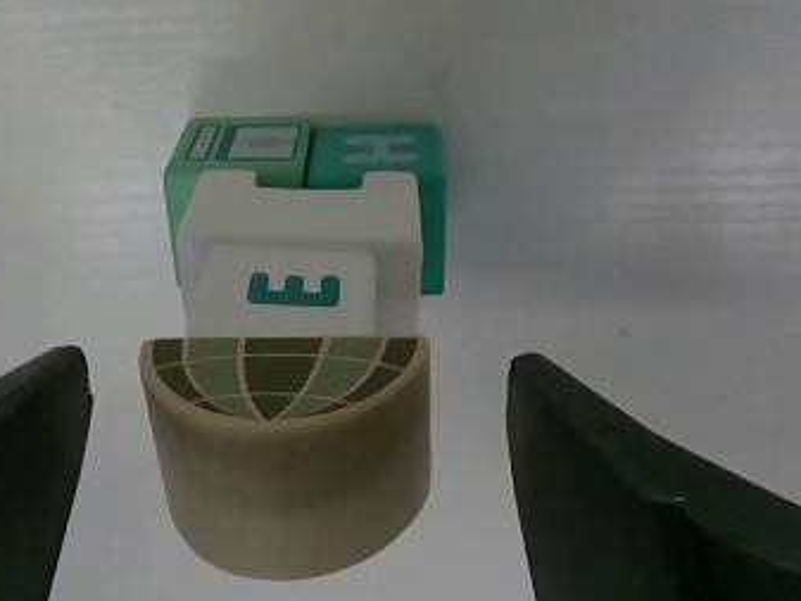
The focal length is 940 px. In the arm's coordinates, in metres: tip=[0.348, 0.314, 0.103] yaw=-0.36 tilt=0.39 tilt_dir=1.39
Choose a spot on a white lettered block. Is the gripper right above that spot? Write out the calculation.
White lettered block: at (291, 281)
Where the gripper would land: (293, 374)
Gap right in the picture: about -0.002 m
Gap up in the picture: about 0.009 m
Picture right, in the arm's axes = (cos(yaw), sin(yaw)) = (cos(-0.36), sin(-0.36)) = (0.936, -0.352)
Picture up, in the arm's axes = (-sin(yaw), cos(yaw)) = (0.352, 0.936)
Move = gap right * picture right + gap up * picture up = -0.002 * (0.936, -0.352) + 0.009 * (0.352, 0.936) = (0.001, 0.009) m
Goal = tip + move = (0.348, 0.314) + (0.001, 0.009) = (0.349, 0.323) m
Length of the move = sqrt(0.001^2 + 0.009^2) = 0.009 m
Lined up (within 0.02 m)? 0.009 < 0.02, so yes
